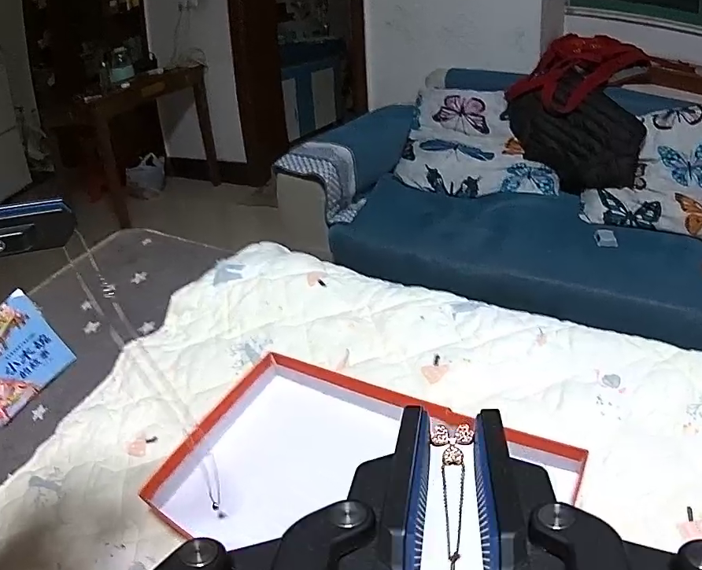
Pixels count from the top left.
### Let me know the depth of the surface at (603, 280).
1.07 metres

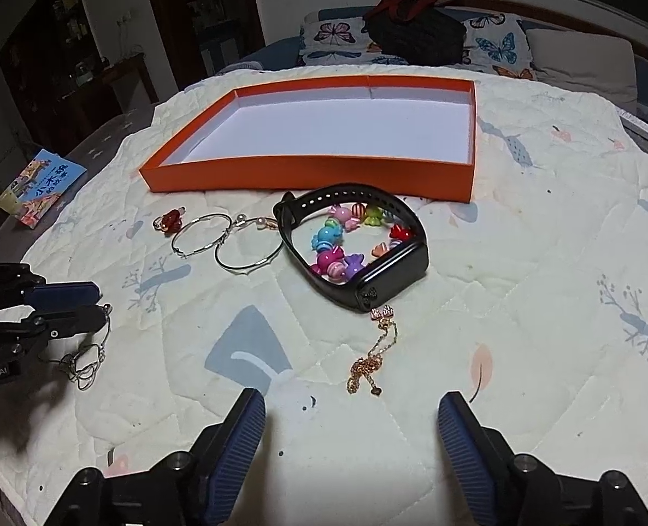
### Let me know the depth of the surface at (587, 342).
0.12 metres

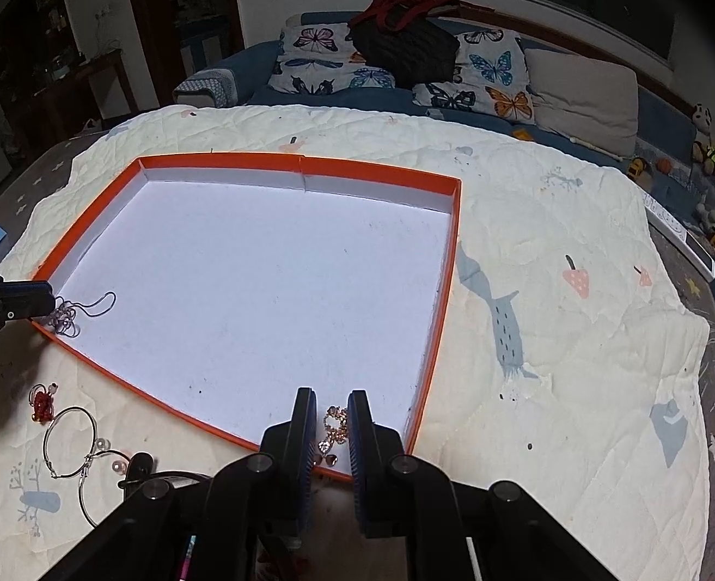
### Let me know the depth of the surface at (212, 230).
0.23 metres

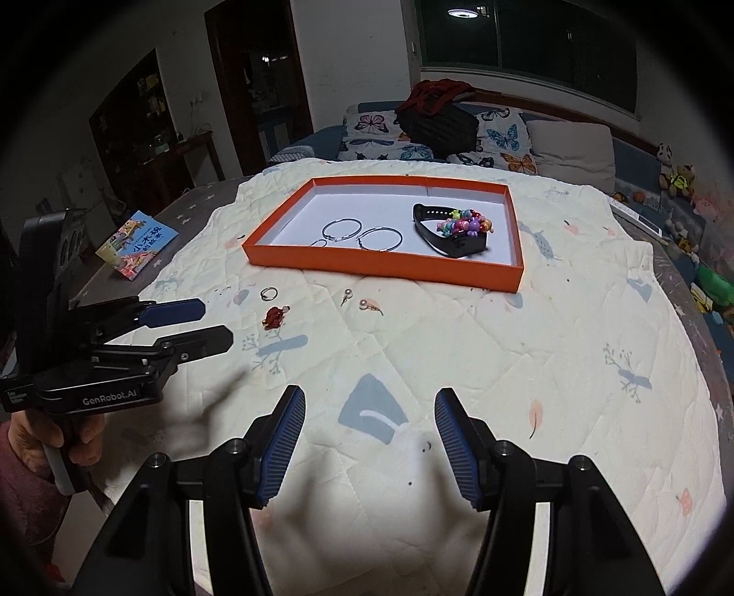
### Let me know the depth of the surface at (176, 414).
0.18 metres

